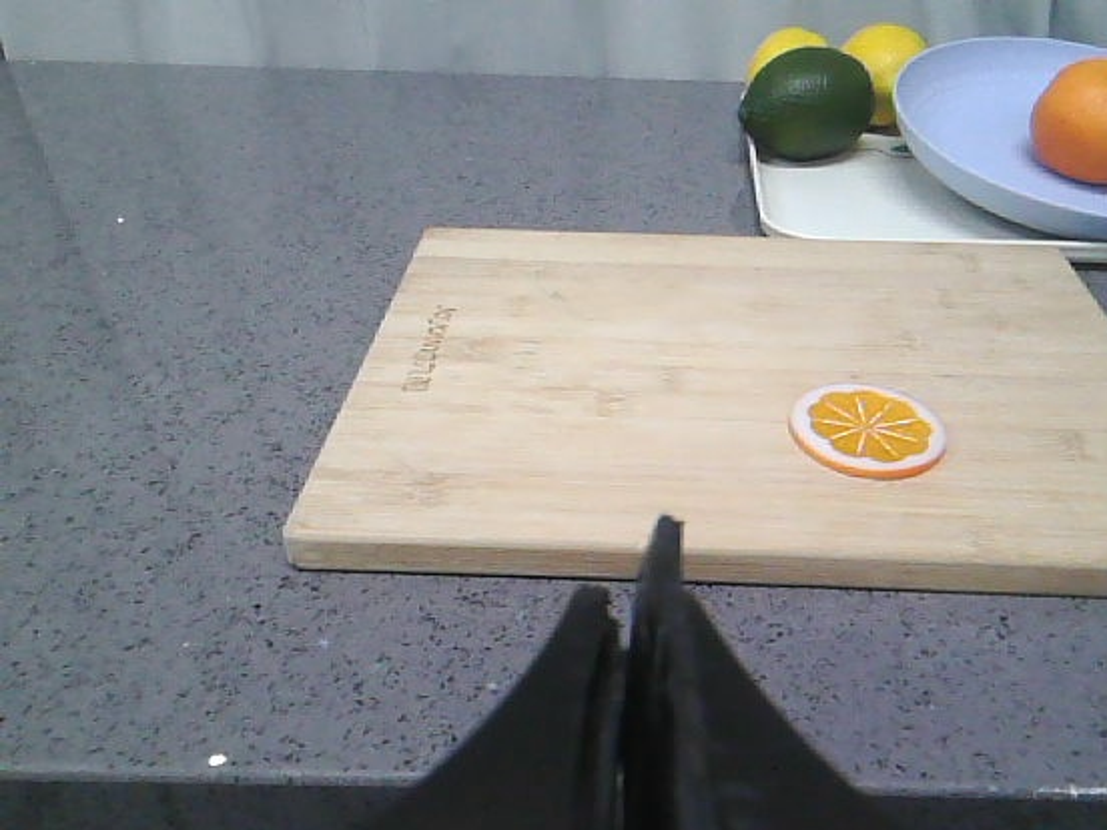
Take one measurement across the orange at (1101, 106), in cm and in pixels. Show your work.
Physical span ≈ 7.3 cm
Edge pixels: (1101, 59), (1101, 183)
Span in the image = 183 - 59 = 124 px
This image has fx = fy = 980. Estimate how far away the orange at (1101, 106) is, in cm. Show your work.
Depth = focal length · physical span / span in the image = 980 · 7.3 / 124 = 57.7 cm
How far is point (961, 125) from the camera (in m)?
0.63
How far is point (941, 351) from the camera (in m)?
0.43
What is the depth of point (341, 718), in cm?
28.6
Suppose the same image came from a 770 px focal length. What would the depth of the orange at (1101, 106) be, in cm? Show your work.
Depth = focal length · physical span / span in the image = 770 · 7.3 / 124 = 45.3 cm
